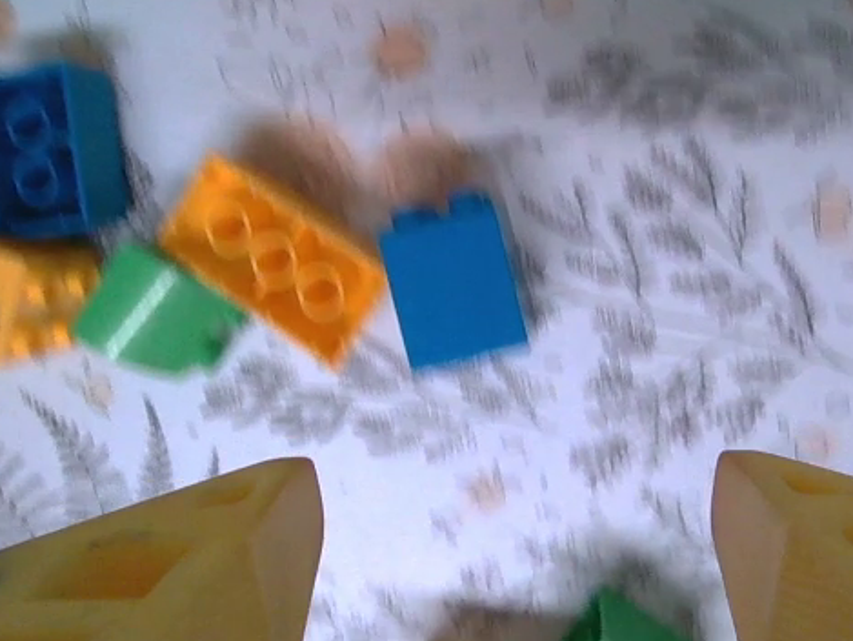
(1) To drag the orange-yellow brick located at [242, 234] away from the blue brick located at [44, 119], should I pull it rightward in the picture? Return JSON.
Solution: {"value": "yes"}
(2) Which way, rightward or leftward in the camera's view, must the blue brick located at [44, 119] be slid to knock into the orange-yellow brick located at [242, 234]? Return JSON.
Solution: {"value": "rightward"}
